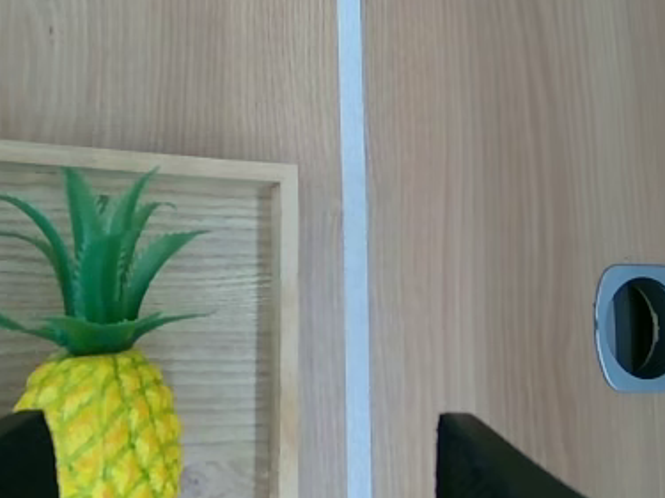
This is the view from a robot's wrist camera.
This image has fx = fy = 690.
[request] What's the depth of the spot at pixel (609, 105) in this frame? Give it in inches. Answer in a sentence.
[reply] In this image, the depth of the spot at pixel (609, 105) is roughly 15.2 in.
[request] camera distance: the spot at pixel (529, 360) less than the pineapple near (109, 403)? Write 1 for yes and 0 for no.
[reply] 0
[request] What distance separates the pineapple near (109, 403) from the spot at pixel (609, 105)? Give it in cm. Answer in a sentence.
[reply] Taking depth into account, the pineapple near (109, 403) and the spot at pixel (609, 105) are 31.0 cm apart.
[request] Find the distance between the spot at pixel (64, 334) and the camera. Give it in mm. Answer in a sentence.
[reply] The spot at pixel (64, 334) is at a depth of 224 mm.
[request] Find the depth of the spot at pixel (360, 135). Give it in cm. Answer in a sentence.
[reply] The spot at pixel (360, 135) is at a depth of 33.1 cm.
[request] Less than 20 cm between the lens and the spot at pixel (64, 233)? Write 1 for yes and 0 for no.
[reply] 0
